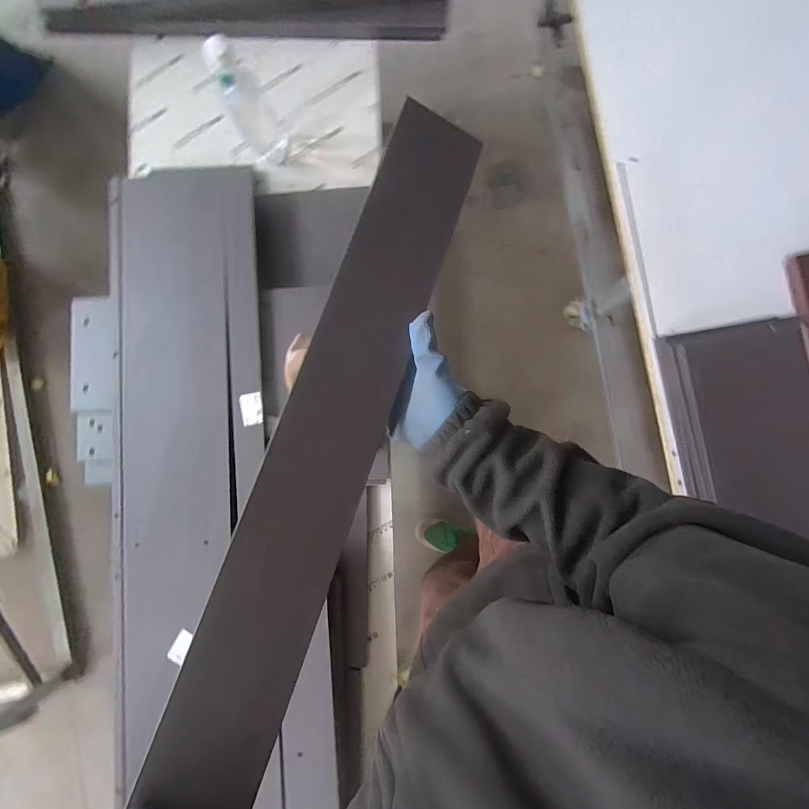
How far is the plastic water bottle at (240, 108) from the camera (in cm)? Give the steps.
Edge pixels: (207, 37), (280, 164)
Physical size ≈ 29.3 cm
Size in the image = √((280 − 207)² + (164 − 37)²) = 146 px
Focal length ≈ 390 px
Depth = focal length × physical size / size in the image = 390 × 29.3 / 146 = 78.3 cm
